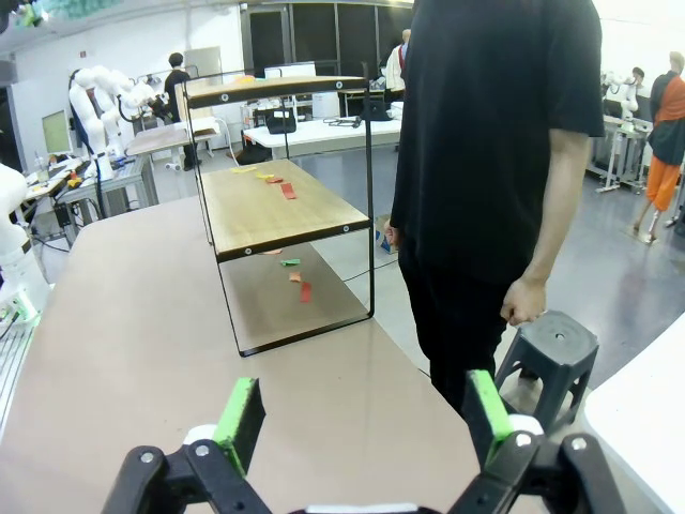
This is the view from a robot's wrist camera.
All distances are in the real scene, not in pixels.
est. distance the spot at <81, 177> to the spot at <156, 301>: 1.999 m
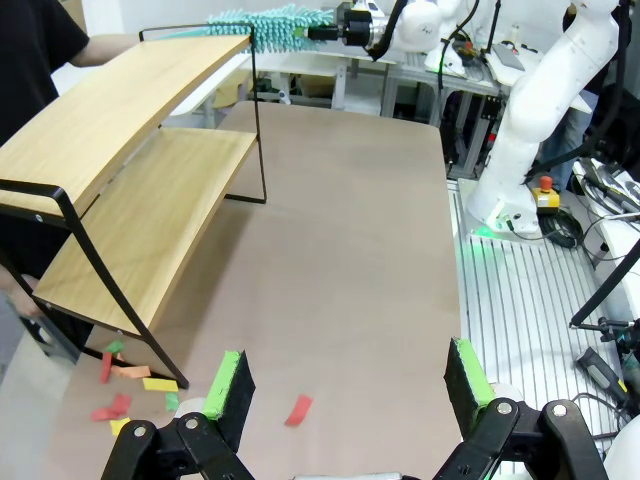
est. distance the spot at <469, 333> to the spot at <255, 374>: 0.461 m
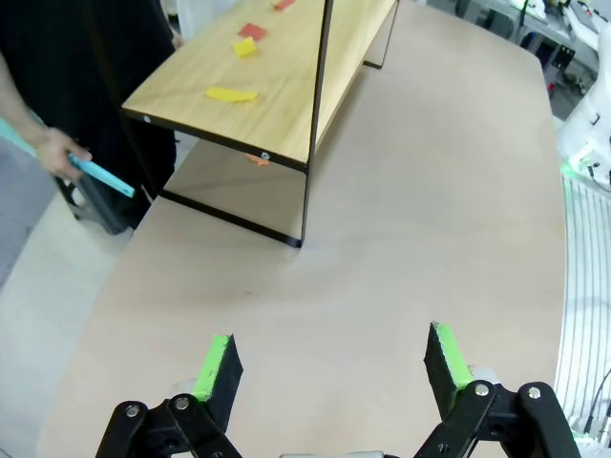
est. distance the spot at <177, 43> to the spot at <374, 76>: 0.416 m
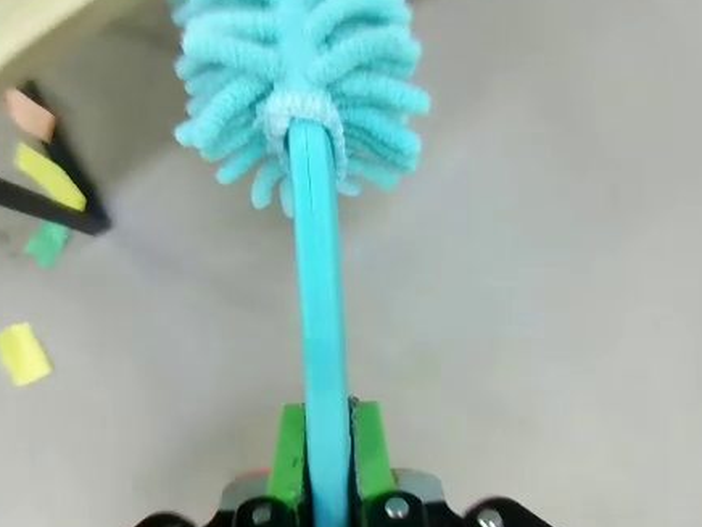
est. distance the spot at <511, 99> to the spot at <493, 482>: 0.206 m
